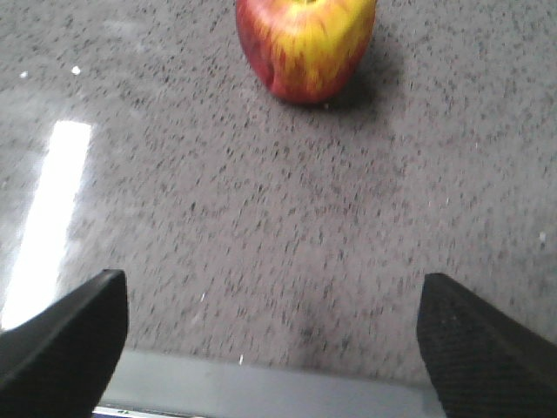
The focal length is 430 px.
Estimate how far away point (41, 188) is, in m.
0.24
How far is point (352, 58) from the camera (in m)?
0.23
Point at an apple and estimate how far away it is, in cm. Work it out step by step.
Pixel: (305, 47)
Endpoints: (244, 51), (364, 51)
Apparent size = 364 - 244 = 120 px
Actual size ~ 6.3 cm
Distance from the camera = focal length * actual size / apparent size = 430 * 6.3 / 120 = 22.6 cm
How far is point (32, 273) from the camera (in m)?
0.23
